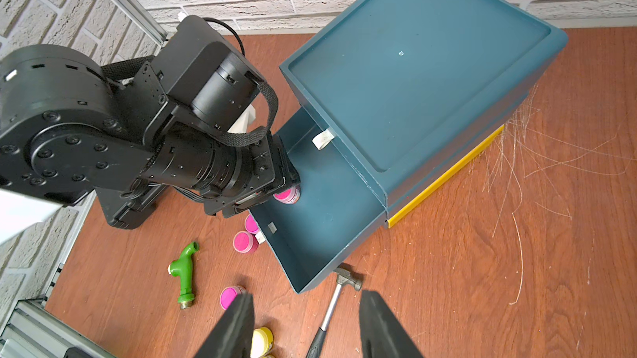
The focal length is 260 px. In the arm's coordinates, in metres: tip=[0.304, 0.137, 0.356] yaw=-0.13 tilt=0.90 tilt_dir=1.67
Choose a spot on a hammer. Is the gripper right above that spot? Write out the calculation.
Hammer: pixel (327, 319)
Going straight down, the gripper lands at: (370, 286)
Error right in the picture ≈ -0.067 m
Error up in the picture ≈ -0.043 m
Picture right, in the arm's axes = (cos(yaw), sin(yaw)) = (cos(-0.13), sin(-0.13)) = (0.992, -0.130)
Picture up, in the arm's axes = (-sin(yaw), cos(yaw)) = (0.130, 0.992)
Move = error right × picture right + error up × picture up = -0.067 × (0.992, -0.130) + (-0.043) × (0.130, 0.992) = (-0.072, -0.034) m
New position = tip + move = (0.304, 0.137) + (-0.072, -0.034) = (0.232, 0.103) m
Distance to move = √((-0.072)² + (-0.034)²) = 0.080 m
Lined up (within 0.02 m)? 0.080 ≥ 0.02, so no
